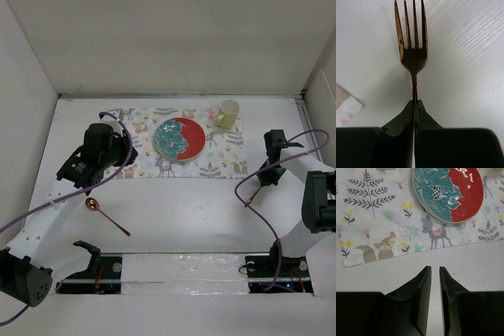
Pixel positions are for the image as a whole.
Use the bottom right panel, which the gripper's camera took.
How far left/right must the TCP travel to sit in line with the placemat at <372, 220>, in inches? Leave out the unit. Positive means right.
-6
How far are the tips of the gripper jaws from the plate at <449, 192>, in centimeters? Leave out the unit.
31
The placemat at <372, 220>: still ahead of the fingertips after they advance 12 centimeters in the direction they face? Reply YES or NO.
YES
